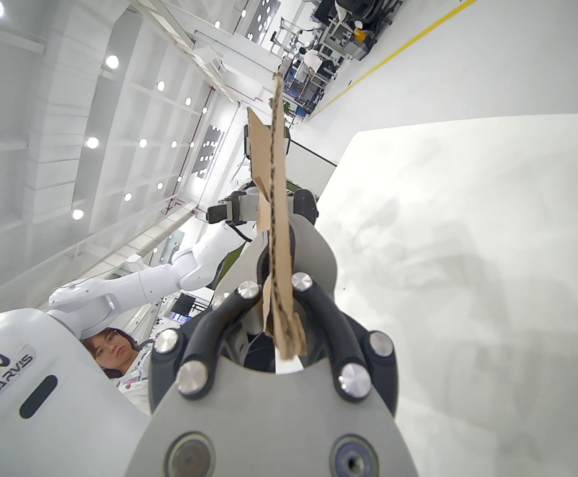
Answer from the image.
Which of the spot at pixel x=169, y=221 and the spot at pixel x=76, y=147 is at the front, depth-wise?
the spot at pixel x=76, y=147
Which of the spot at pixel x=83, y=163 and the spot at pixel x=275, y=240 is at the front, depth-wise?
the spot at pixel x=275, y=240
Which of the spot at pixel x=406, y=16 and the spot at pixel x=131, y=410 is at the front, depth-wise?
the spot at pixel x=131, y=410
